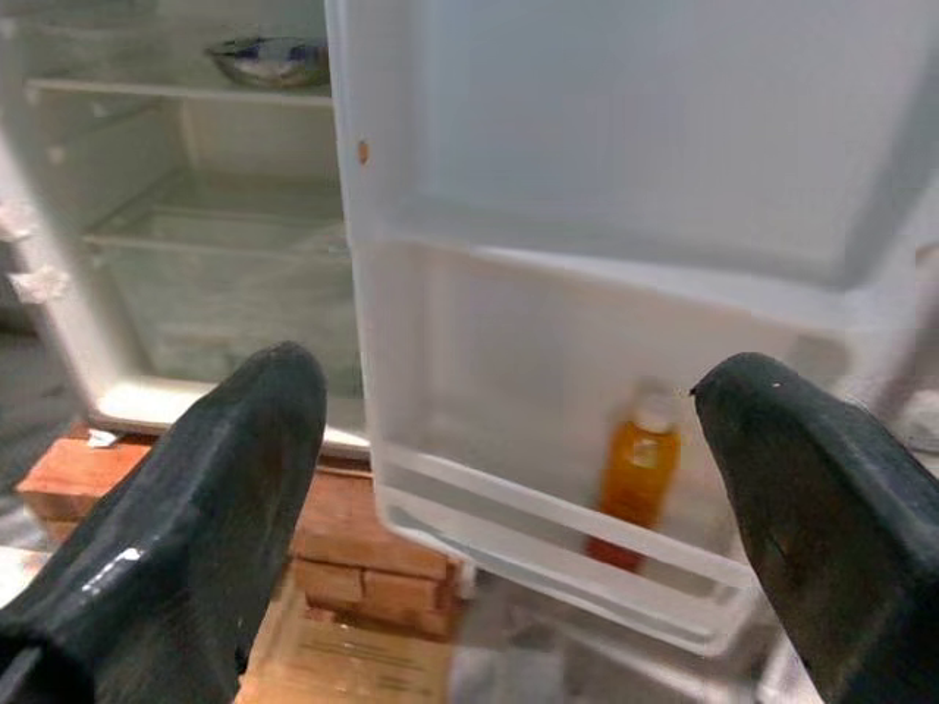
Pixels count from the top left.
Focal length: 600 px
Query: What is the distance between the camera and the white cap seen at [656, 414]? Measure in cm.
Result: 45.1 cm.
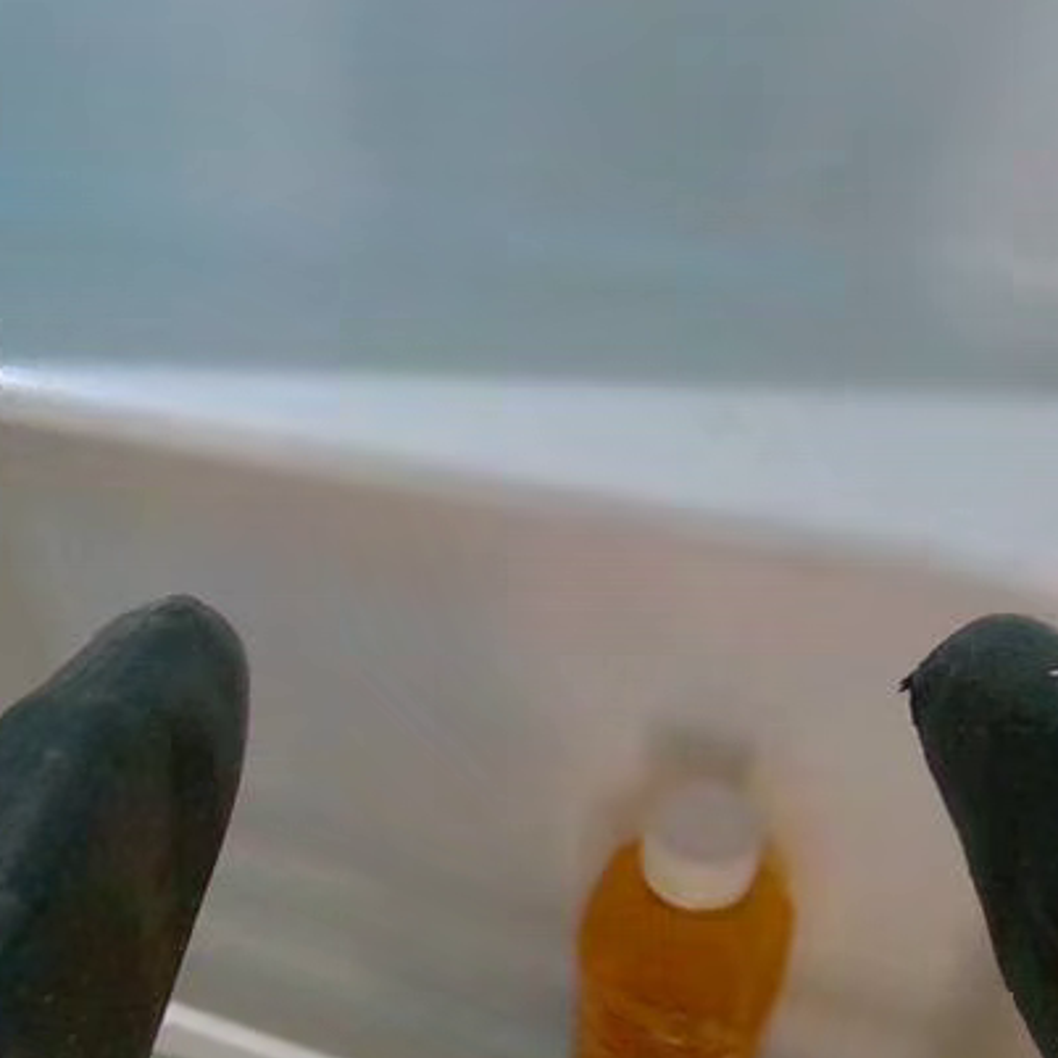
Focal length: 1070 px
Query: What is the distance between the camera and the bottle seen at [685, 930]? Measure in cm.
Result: 28.2 cm.
